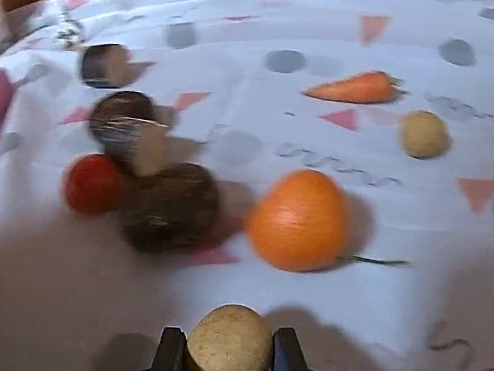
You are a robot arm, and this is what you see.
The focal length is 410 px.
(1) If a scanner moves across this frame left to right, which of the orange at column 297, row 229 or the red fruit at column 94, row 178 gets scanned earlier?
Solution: the red fruit
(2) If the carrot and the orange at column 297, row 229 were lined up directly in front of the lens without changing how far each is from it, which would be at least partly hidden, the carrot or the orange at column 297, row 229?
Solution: the carrot
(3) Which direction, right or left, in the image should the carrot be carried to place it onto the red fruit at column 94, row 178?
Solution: left
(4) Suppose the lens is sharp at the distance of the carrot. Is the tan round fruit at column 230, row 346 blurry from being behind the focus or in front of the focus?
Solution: in front of the focus
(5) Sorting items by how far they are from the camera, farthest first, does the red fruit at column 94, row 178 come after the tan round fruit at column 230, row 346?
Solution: no
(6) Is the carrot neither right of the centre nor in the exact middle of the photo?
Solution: no
